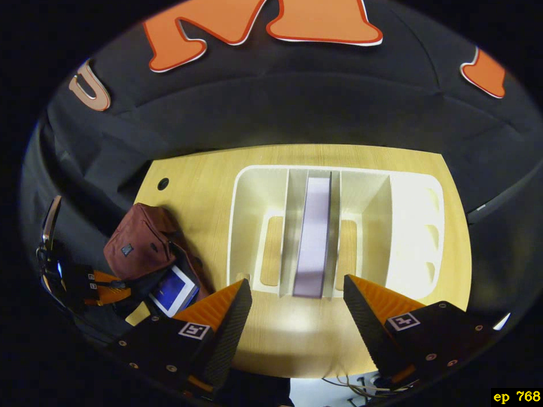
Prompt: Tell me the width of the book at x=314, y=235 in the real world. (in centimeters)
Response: It measures about 2.8 centimetres.

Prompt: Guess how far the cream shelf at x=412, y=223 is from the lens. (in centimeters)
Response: Estimated at 23.2 centimetres.

